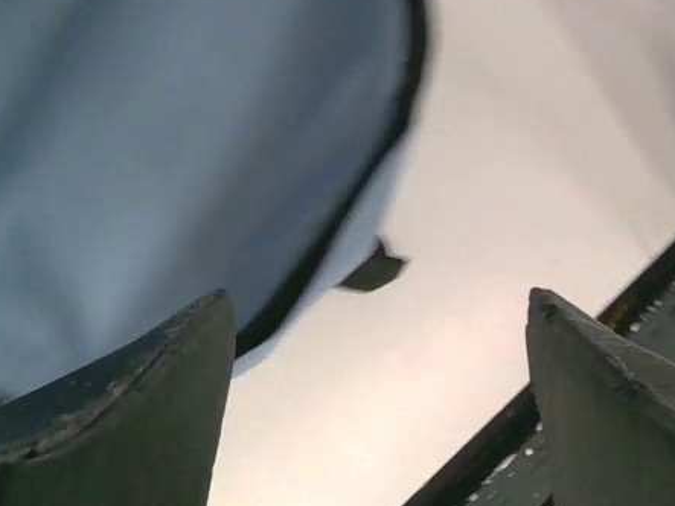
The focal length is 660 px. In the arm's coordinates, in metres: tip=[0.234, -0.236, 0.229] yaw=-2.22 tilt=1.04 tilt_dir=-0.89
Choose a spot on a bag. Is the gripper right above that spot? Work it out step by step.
Bag: pixel (12, 86)
Going straight down, the gripper lands at: (265, 301)
Error right in the image ≈ -0.096 m
Error up in the image ≈ 0.080 m
Image right, in the arm's axes = (cos(yaw), sin(yaw)) = (cos(-2.22), sin(-2.22)) = (-0.605, -0.797)
Image up, in the arm's axes = (-sin(yaw), cos(yaw)) = (0.797, -0.605)
Move = error right * image right + error up * image up = -0.096 * (-0.605, -0.797) + 0.080 * (0.797, -0.605) = (0.122, 0.028) m
Goal = tip + move = (0.234, -0.236) + (0.122, 0.028) = (0.356, -0.208) m
Length of the move = sqrt(0.122^2 + 0.028^2) = 0.125 m
Lined up (within 0.02 m)? 0.125 >= 0.02, so no
